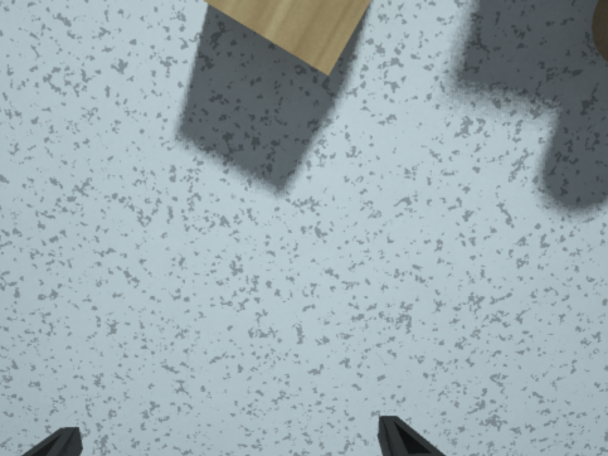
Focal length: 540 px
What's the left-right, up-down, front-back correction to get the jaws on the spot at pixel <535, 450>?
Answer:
Right by 13.6 centimetres / down by 10.7 centimetres / forward by 11.0 centimetres
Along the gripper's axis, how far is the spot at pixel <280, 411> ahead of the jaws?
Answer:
11.5 centimetres
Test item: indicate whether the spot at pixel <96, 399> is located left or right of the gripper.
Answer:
Left
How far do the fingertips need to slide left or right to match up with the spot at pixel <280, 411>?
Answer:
Right by 1.3 centimetres
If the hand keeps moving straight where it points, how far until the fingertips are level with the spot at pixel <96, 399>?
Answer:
11.9 centimetres
